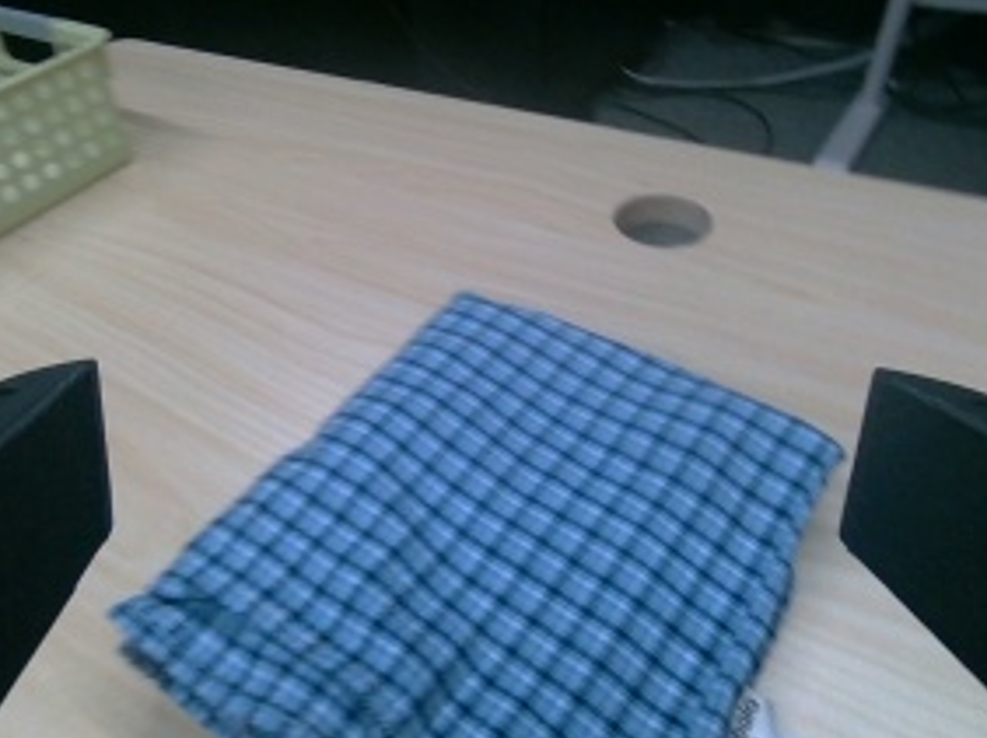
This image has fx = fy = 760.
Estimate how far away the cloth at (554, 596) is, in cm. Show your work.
True size ≈ 15.6 cm
Opposite edges: (260, 479), (754, 676)
Size in the image = √((754 - 260)² + (676 - 479)²) = 532 px
Depth = focal length · true size / size in the image = 760 · 15.6 / 532 = 22.3 cm
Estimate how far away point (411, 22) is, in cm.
171.7
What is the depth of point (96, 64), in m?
0.467
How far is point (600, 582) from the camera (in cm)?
22.4
